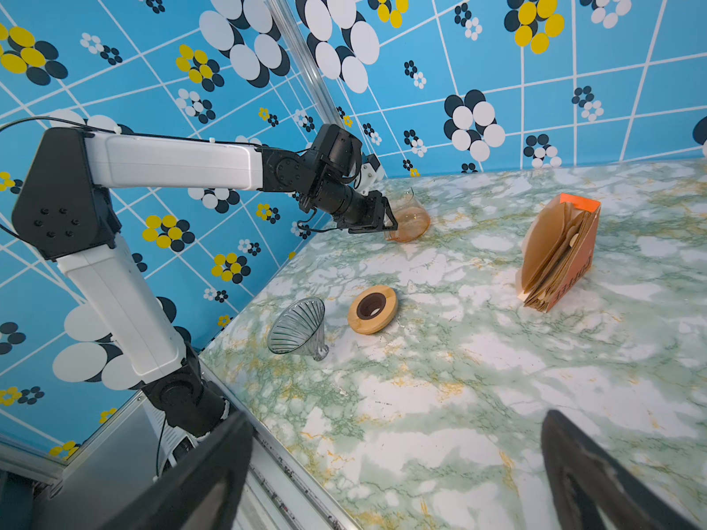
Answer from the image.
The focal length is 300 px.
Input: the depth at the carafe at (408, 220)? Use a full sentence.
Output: The scene depth at the carafe at (408, 220) is 66.8cm.
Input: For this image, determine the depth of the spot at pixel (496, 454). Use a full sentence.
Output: The camera's distance to the spot at pixel (496, 454) comes out to 31.8cm.
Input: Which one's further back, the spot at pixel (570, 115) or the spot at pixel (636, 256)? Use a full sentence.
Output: Looking at the spot at pixel (570, 115) and the spot at pixel (636, 256), the one further back is the spot at pixel (570, 115).
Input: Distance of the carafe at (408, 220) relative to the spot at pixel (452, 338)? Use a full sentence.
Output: The segment joining the spot at pixel (452, 338) and the carafe at (408, 220) has a length of 30.2cm.
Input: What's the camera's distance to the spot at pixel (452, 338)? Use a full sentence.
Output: Relative to the camera, the spot at pixel (452, 338) sits at a depth of 44.8cm.
